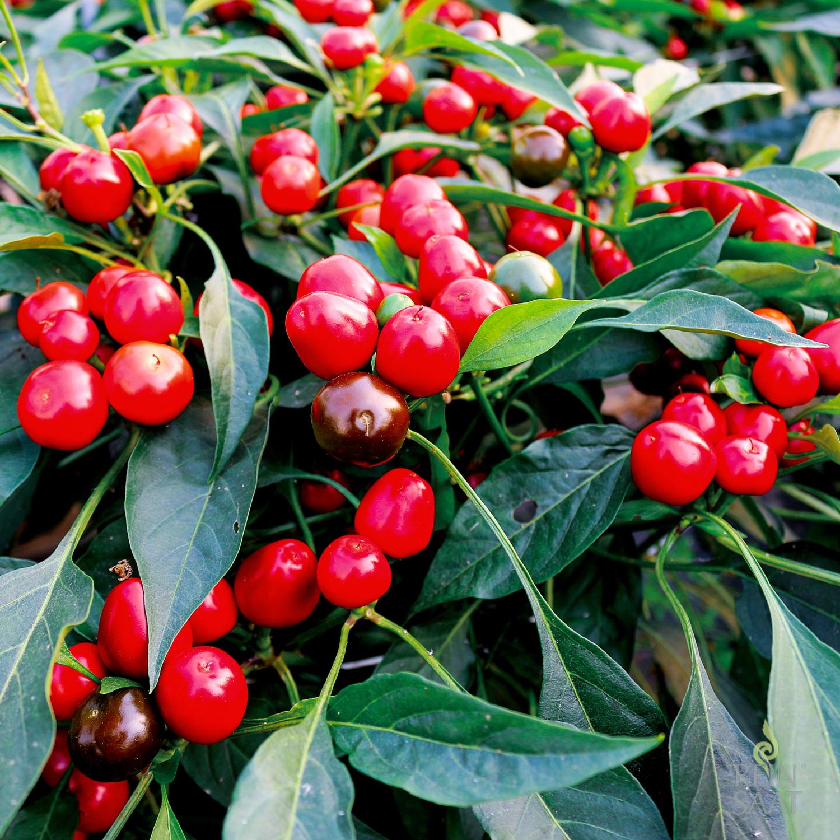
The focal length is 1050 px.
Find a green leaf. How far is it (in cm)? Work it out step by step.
Pixel: (462, 744)
Opposite edges: (280, 731), (650, 747)
Apparent size = sqrt((650 - 280)**2 + (747 - 731)**2) = 370 px
Physical size ~ 7.3 cm
Distance = focal length * physical size / apparent size = 1050 * 7.3 / 370 = 20.7 cm
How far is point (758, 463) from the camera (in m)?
0.260
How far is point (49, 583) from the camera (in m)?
0.245
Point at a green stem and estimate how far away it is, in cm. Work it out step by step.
Pixel: (415, 645)
Opposite edges: (367, 607), (465, 691)
Apparent size = sqrt((465 - 367)**2 + (691 - 607)**2) = 129 px
Physical size ~ 3.0 cm
Distance = focal length * physical size / apparent size = 1050 * 3.0 / 129 = 24.4 cm
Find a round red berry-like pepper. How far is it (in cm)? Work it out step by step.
Pixel: (201, 695)
Opposite edges: (196, 648), (208, 742)
Apparent size = sqrt((208 - 196)**2 + (742 - 648)**2) = 95 px
Physical size ~ 2.1 cm
Distance = focal length * physical size / apparent size = 1050 * 2.1 / 95 = 23.2 cm
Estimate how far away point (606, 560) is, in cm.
32.5
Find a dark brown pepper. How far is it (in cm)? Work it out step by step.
Pixel: (115, 734)
Opposite edges: (77, 767), (152, 701)
Apparent size = sqrt((152 - 77)**2 + (767 - 701)**2) = 100 px
Physical size ~ 2.1 cm
Distance = focal length * physical size / apparent size = 1050 * 2.1 / 100 = 22.1 cm
